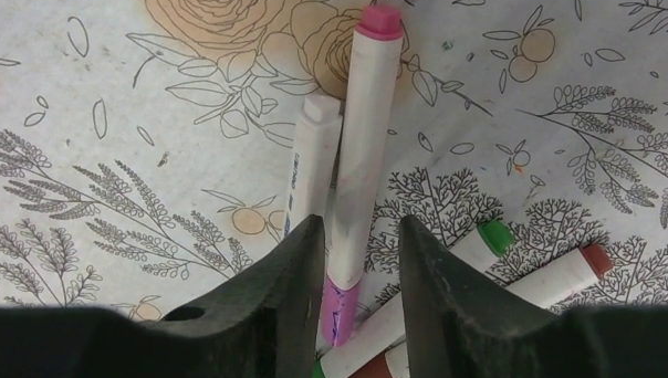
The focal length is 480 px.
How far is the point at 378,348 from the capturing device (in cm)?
18.6

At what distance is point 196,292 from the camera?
7.22 inches

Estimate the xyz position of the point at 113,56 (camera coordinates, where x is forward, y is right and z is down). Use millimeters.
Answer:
(136, -62, -37)

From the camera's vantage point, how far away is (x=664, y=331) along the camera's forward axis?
32 millimetres

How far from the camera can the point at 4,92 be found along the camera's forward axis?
0.143m

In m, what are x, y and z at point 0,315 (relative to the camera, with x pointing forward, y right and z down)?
(0.036, -0.024, 0.009)

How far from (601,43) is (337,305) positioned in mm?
118

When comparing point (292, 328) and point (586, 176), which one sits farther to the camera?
point (586, 176)

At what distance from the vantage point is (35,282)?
0.182 metres

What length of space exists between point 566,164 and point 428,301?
0.312ft

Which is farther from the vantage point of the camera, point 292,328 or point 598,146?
point 598,146

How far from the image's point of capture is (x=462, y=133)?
0.480 ft

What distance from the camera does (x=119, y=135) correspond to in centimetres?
14.9

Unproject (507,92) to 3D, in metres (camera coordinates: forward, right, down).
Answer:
(0.139, 0.052, -0.029)

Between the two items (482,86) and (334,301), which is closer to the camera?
(482,86)

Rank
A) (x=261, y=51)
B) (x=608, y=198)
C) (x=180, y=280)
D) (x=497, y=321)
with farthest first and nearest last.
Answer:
(x=180, y=280), (x=608, y=198), (x=261, y=51), (x=497, y=321)

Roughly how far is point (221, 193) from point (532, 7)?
0.110 metres

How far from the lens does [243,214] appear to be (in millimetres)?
164

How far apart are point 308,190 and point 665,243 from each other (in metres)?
0.133

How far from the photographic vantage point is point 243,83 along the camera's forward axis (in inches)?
5.49

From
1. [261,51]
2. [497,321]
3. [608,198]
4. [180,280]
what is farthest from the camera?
[180,280]

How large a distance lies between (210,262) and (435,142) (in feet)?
0.296

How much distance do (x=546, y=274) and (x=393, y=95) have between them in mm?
89
